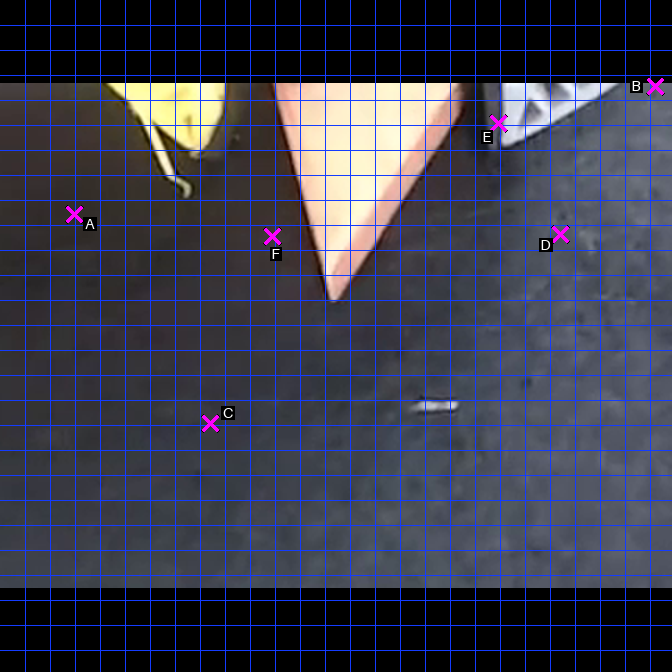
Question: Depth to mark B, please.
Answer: 114 mm

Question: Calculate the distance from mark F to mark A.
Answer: 22 mm

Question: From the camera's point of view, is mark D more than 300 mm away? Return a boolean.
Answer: false

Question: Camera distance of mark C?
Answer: 102 mm

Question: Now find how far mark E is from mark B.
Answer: 21 mm

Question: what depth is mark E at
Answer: 110 mm

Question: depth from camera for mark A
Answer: 113 mm

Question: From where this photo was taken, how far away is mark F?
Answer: 110 mm

